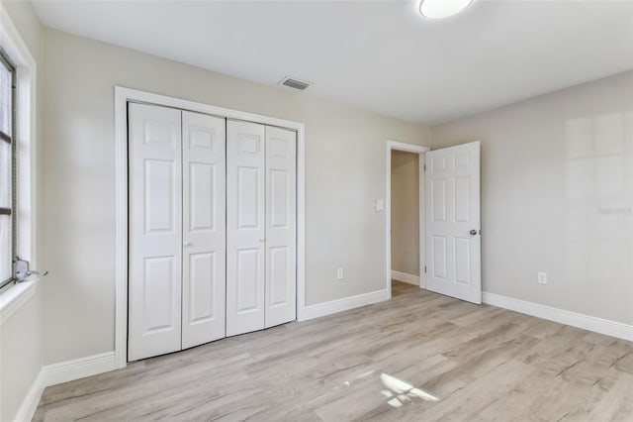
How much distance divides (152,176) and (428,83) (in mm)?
2708

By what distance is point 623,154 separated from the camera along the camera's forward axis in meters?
2.65

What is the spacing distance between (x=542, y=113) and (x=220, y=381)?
13.5 ft

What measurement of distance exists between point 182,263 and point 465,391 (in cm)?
232

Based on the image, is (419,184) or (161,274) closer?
(161,274)

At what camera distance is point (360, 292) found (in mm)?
3566

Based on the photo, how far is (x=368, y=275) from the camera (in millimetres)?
3635

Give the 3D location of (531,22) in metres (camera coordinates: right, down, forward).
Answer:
(1.46, -1.28, 1.92)

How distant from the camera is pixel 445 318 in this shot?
3.14 metres

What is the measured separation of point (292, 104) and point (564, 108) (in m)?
2.90

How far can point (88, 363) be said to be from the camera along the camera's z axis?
2.04 metres

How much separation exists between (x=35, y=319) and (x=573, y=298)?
15.1ft

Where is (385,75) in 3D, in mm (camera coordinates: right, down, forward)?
(651, -1279, 2682)

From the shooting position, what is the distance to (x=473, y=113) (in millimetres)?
3736

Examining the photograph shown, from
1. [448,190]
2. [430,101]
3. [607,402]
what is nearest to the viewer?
[607,402]

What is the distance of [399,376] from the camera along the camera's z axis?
2.04m

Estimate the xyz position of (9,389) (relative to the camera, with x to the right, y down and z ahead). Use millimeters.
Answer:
(-1527, 888, 1407)

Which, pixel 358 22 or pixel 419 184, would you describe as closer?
pixel 358 22

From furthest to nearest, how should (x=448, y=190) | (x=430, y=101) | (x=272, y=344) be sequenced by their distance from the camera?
(x=448, y=190) > (x=430, y=101) > (x=272, y=344)

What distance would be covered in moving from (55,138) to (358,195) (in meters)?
2.85

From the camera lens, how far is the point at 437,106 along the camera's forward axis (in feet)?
11.4

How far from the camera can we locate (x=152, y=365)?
86.4 inches

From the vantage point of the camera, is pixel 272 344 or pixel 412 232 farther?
pixel 412 232
